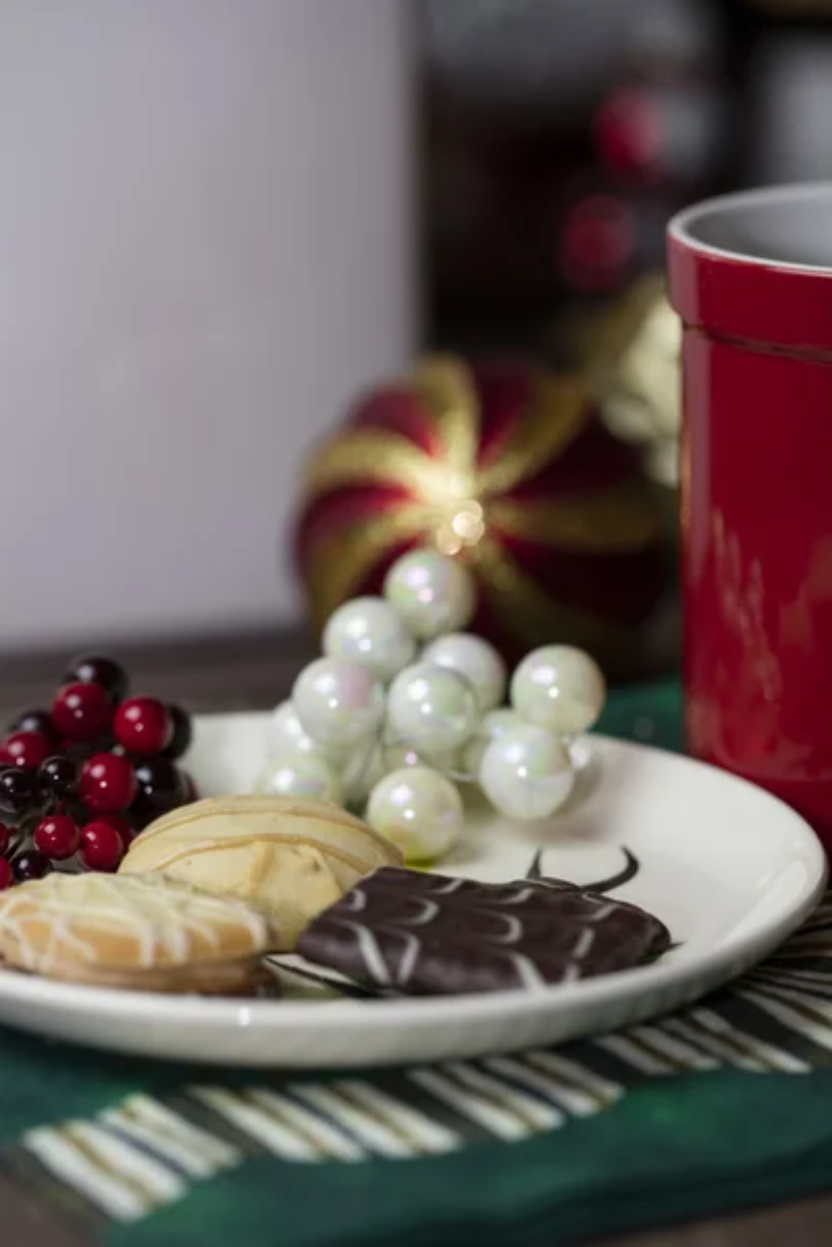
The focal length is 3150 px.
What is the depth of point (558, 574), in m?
0.747
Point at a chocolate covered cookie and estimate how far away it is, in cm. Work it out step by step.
Pixel: (477, 934)
Opposite edges: (302, 934), (668, 934)
Size in the image = 668 − 302 = 366 px
True size ≈ 6.1 cm
Depth = focal length × true size / size in the image = 3150 × 6.1 / 366 = 52.5 cm
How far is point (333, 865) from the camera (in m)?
0.555
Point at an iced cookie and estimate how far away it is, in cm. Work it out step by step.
Pixel: (265, 853)
Opposite edges: (132, 844), (400, 863)
Size in the image = √((400 − 132)² + (863 − 844)²) = 269 px
True size ≈ 4.7 cm
Depth = focal length × true size / size in the image = 3150 × 4.7 / 269 = 55.0 cm
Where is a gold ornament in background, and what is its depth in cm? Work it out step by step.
Pixel: (491, 506)
Opposite edges: (313, 452), (662, 560)
Size in the image = √((662 − 313)² + (560 − 452)²) = 365 px
True size ≈ 8.8 cm
Depth = focal length × true size / size in the image = 3150 × 8.8 / 365 = 75.9 cm
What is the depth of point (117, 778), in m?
0.602
